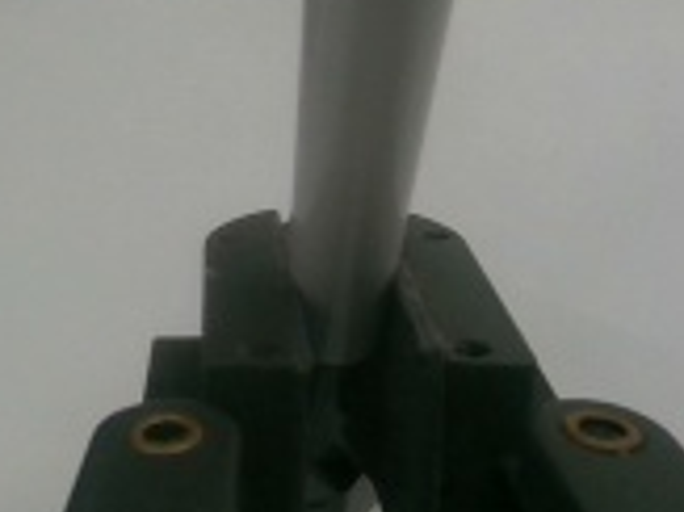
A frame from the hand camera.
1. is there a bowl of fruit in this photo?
no, there isn't
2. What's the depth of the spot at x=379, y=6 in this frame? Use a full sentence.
The distance from the camera to the spot at x=379, y=6 is 2.7 in.
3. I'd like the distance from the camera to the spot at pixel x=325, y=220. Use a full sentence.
The distance from the camera to the spot at pixel x=325, y=220 comes out to 3.4 in.
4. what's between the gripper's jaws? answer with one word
cylinder
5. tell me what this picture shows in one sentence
a dark gripper with two brass-colored rings has a smooth pale grey cylinder between its jaws, against a plain light grey background.
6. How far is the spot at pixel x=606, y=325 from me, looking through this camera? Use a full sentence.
The spot at pixel x=606, y=325 is at a depth of 5.2 in.
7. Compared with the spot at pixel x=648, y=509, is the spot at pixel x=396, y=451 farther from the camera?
Yep
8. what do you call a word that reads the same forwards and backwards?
a palindrome
